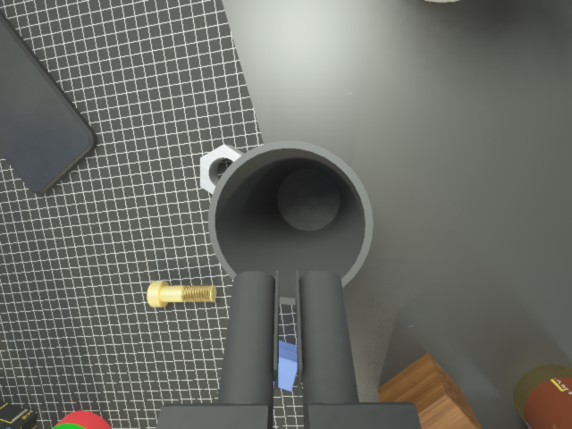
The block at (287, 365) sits 24.8 centimetres from the camera.
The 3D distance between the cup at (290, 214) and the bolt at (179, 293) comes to 9.7 centimetres.
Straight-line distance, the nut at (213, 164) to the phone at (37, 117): 13.5 centimetres.
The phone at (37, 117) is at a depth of 26.3 centimetres.
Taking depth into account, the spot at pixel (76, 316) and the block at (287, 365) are 17.5 centimetres apart.
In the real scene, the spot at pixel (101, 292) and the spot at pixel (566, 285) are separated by 32.7 centimetres, point to point.
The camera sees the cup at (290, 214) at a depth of 25.0 centimetres.
